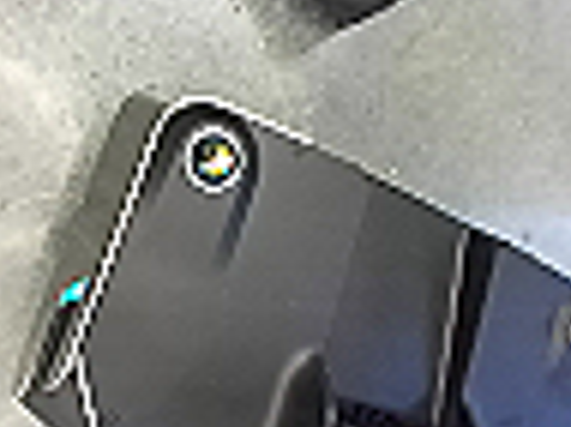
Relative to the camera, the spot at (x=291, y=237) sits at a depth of 52.2 centimeters.
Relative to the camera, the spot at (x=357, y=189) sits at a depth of 55.9 centimeters.
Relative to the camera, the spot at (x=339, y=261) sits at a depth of 54.4 centimeters.
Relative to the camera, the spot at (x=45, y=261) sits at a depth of 71.3 centimeters.
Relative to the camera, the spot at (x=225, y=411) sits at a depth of 48.0 centimeters.
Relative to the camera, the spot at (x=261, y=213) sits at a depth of 50.9 centimeters.
